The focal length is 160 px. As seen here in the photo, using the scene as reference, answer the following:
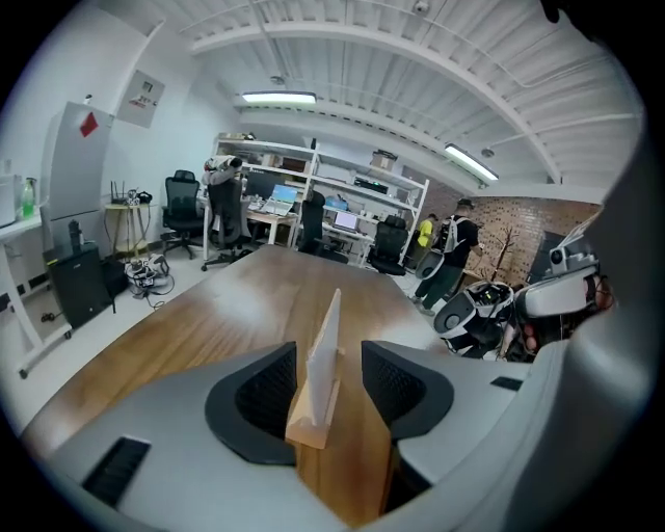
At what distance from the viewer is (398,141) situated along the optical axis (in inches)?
99.83

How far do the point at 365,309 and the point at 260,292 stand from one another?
0.854ft

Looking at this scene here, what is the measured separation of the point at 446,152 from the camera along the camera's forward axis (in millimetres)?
2226

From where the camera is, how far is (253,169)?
6.773 ft

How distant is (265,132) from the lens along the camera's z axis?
2840 millimetres

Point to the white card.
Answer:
(329, 326)

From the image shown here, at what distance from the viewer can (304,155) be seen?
2521 mm

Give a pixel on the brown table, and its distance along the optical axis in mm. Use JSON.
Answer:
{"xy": [209, 322], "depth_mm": 211}

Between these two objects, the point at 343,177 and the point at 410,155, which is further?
the point at 343,177

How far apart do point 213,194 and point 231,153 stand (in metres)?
2.143

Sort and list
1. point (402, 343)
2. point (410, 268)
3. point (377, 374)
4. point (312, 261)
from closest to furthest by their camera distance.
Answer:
point (377, 374) < point (402, 343) < point (312, 261) < point (410, 268)

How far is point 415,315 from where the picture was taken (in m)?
0.421

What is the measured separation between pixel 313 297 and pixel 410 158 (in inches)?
141.08

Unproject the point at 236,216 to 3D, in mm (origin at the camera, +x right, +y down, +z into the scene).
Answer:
(-910, -452, 1384)

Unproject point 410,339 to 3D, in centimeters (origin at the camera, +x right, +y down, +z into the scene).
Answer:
(18.5, 17.4, 31.2)

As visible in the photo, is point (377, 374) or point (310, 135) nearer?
point (377, 374)

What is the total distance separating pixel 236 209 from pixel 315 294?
1.407 m

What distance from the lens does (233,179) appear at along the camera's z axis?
1.215m

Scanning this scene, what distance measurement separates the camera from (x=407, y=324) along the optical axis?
36.5 cm
